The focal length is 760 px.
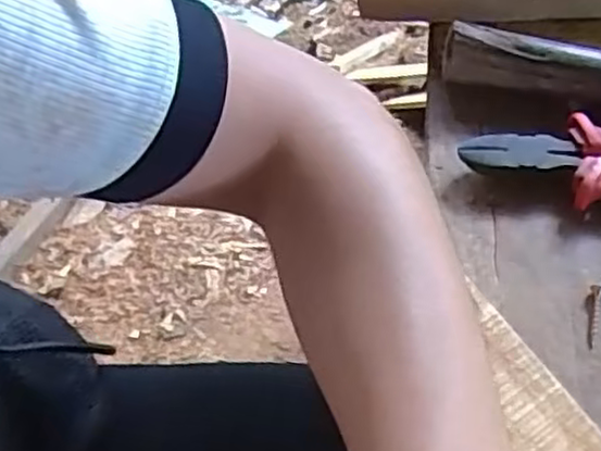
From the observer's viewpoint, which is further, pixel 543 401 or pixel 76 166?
pixel 543 401

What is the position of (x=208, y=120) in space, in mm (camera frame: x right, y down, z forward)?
(-34, -41, 310)

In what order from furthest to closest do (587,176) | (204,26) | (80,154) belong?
(587,176)
(204,26)
(80,154)

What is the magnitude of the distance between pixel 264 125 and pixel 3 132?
3.44 inches

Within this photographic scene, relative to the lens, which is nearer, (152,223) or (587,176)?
(587,176)

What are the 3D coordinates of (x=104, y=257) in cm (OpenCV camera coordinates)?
(-30.5, 5.1, 134.1)

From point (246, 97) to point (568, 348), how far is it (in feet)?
0.587

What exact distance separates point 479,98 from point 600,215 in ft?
0.336

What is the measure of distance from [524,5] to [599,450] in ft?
0.877

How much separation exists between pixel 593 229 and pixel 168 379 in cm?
33.1

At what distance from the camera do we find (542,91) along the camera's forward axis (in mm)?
399

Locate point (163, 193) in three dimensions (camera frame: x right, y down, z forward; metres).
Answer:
(-0.051, -0.012, 0.317)

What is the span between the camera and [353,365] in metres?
0.273

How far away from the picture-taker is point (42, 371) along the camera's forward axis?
497mm

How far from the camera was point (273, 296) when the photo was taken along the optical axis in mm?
1241

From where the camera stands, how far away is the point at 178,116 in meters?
0.308

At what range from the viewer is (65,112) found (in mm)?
271

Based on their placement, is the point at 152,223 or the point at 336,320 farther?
the point at 152,223

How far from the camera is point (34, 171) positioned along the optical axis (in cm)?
28.6

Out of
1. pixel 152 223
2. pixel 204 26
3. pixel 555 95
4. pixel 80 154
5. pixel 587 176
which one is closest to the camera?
pixel 80 154

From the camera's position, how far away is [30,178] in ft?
0.950

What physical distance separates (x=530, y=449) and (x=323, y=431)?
272 mm

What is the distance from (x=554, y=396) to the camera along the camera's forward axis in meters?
0.312
